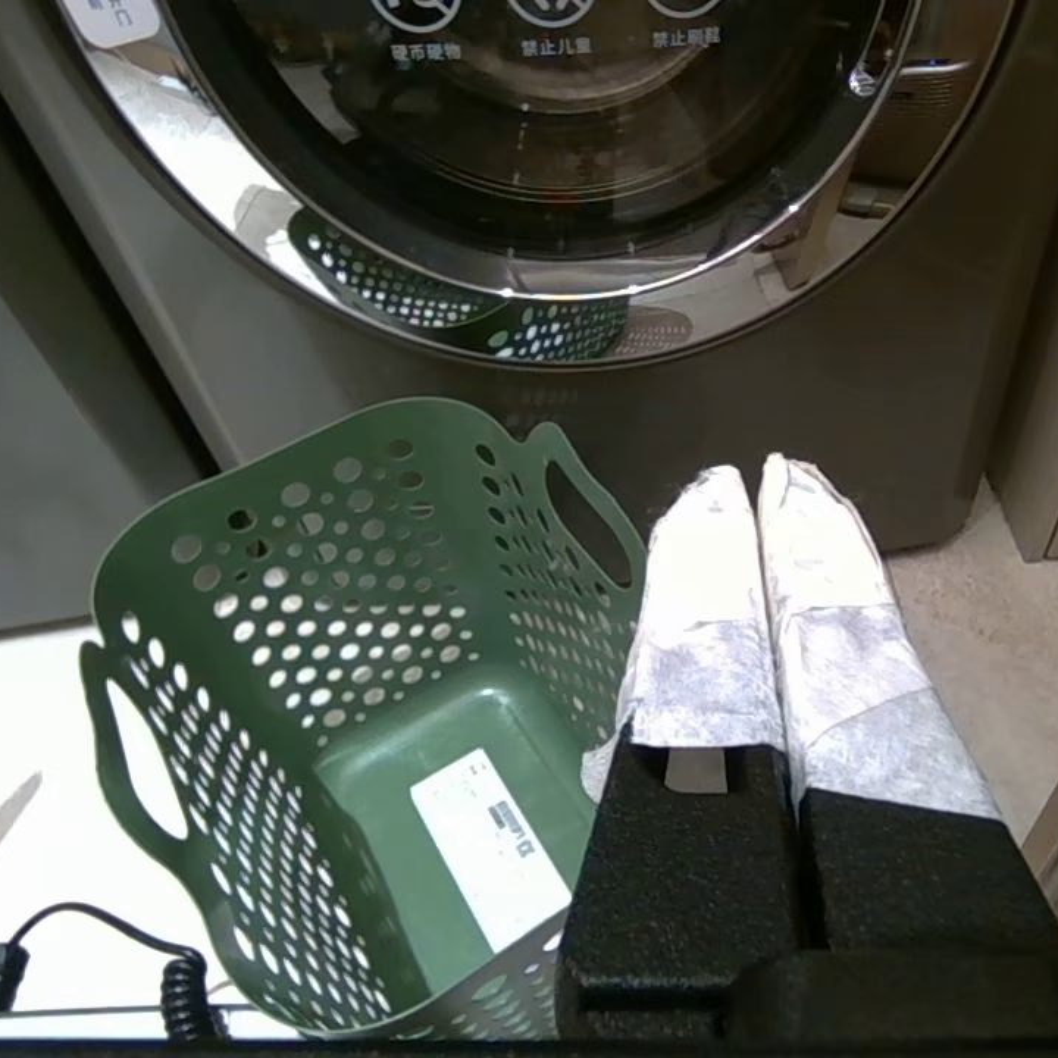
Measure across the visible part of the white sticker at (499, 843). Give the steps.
Physical size ≈ 6.7 cm
Endpoints: (450, 872), (528, 827)
Size in the image = √((528 − 450)² + (872 − 827)²) = 90 px
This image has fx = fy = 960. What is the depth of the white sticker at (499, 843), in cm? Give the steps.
Depth = focal length × physical size ÷ size in the image = 960 × 6.7 ÷ 90 = 71.5 cm
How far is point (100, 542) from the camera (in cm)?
83.1
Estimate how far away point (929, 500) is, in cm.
83.6
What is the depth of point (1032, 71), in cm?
54.9
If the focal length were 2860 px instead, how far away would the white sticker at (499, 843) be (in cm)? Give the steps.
Depth = focal length × physical size ÷ size in the image = 2860 × 6.7 ÷ 90 = 212.9 cm
